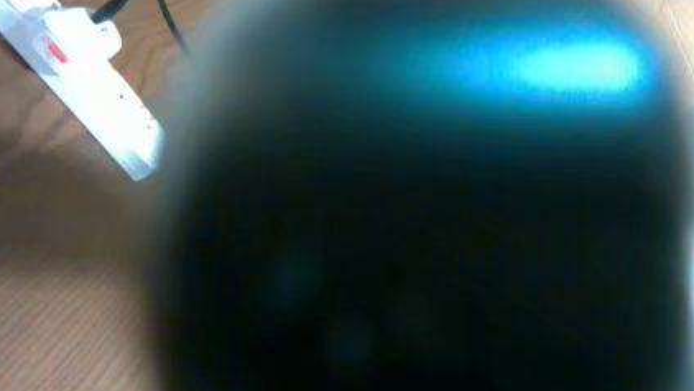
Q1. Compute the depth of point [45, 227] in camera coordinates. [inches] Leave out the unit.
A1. 16.4

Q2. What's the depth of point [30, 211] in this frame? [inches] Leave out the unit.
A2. 16.2

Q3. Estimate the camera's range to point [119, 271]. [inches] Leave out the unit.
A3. 17.9

